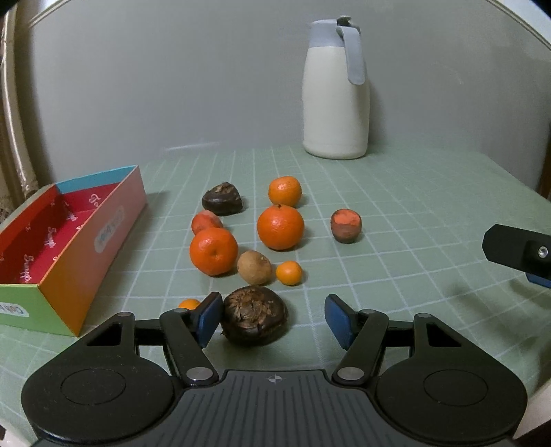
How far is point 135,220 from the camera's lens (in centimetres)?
28.9

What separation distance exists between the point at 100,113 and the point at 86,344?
0.64m

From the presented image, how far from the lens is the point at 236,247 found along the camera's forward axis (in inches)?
7.95

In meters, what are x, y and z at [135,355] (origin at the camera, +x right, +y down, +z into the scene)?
(-0.042, 0.035, 0.063)

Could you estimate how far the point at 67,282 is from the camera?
0.15m

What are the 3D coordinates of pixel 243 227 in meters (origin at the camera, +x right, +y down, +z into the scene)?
(-0.032, -0.010, 0.269)

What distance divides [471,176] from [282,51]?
457mm

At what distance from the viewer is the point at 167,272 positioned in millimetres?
212

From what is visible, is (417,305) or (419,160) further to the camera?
(419,160)

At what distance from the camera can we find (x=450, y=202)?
30.0 centimetres

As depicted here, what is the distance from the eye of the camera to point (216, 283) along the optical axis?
0.20m

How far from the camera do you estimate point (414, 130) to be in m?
0.53

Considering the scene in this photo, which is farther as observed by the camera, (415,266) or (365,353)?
(415,266)

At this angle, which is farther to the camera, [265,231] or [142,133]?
[142,133]

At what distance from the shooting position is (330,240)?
0.795ft

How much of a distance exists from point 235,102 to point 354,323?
520mm

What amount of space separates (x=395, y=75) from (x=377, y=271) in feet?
1.66

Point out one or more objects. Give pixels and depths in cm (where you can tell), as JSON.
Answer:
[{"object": "cut brown fruit", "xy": [345, 226], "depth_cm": 22.1}, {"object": "brown round fruit", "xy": [254, 267], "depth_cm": 18.3}, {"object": "dark brown scaly fruit", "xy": [254, 314], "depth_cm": 14.2}, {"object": "colourful open box", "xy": [68, 241]}, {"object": "green grid cloth", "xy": [413, 213], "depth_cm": 27.8}, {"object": "grey lid", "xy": [325, 35], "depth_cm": 32.5}]
